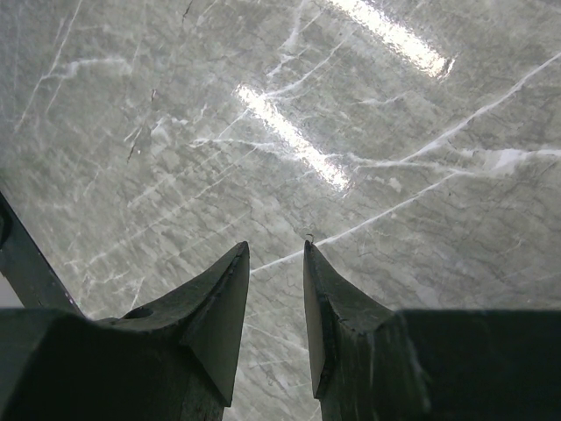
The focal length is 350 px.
### closest to cam between pixel (336,125) and pixel (138,29)?
[A] pixel (336,125) [B] pixel (138,29)
[A] pixel (336,125)

### Estimate the distance that separates pixel (312,216) and pixel (336,125).
[A] 0.061 meters [B] 0.033 meters
[A] 0.061 meters

### I want to know how far pixel (93,314) is from the camera.
[A] 0.635 meters [B] 0.183 meters [C] 0.277 meters [D] 0.420 meters
[D] 0.420 meters

### Give the 3D distance separating pixel (93,314) and pixel (245,389).
[A] 0.407 meters [B] 0.236 meters
[B] 0.236 meters

